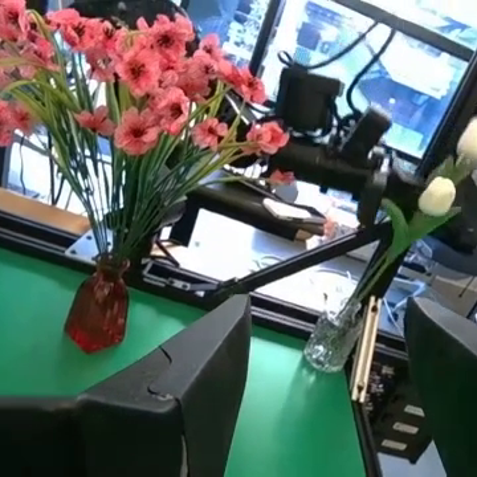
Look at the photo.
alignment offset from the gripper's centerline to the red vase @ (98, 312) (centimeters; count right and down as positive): -22.9, 18.4
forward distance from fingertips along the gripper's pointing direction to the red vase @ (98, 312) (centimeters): 33.2
